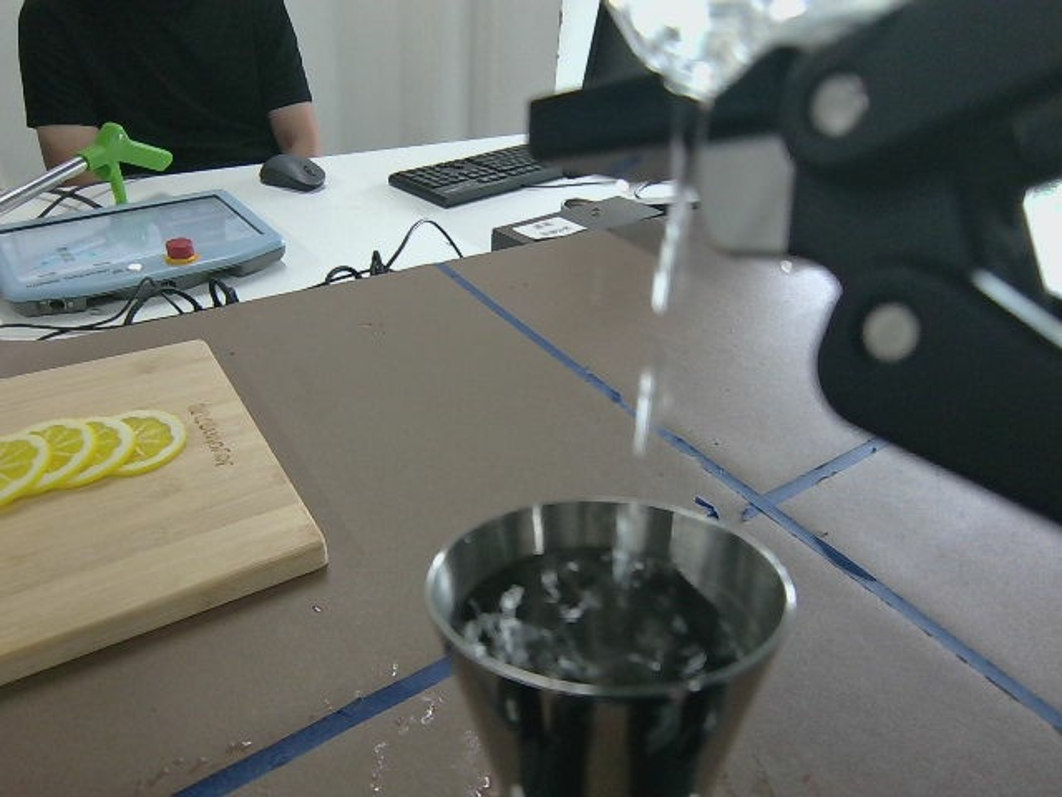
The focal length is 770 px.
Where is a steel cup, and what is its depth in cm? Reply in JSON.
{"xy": [558, 738], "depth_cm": 10.1}
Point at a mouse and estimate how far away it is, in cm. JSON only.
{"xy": [296, 173], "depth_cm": 117.3}
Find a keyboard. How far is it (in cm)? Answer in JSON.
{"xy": [452, 183], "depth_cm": 119.8}
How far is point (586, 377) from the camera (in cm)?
57.4
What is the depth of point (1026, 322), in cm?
6.4
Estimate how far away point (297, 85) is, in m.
1.46
